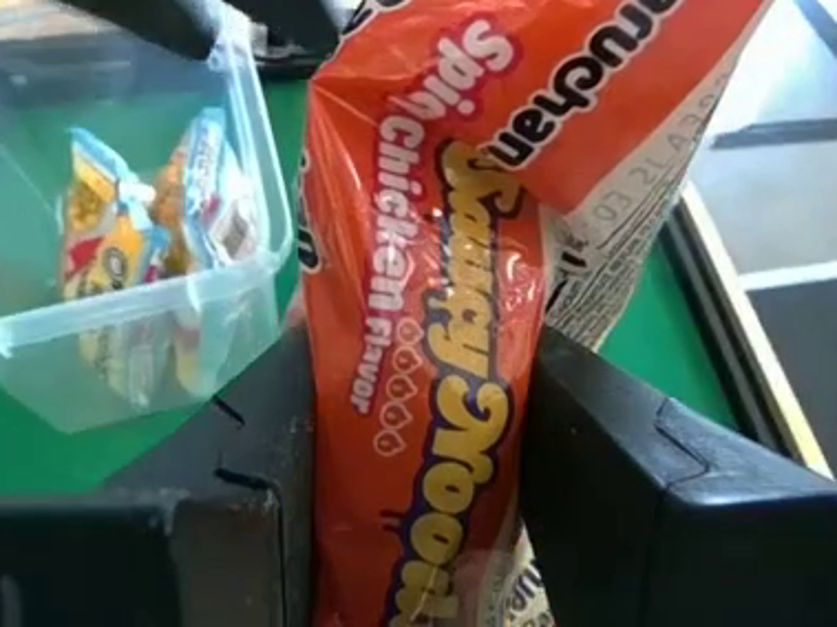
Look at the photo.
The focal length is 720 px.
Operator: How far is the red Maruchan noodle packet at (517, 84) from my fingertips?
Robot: 4.6 cm.
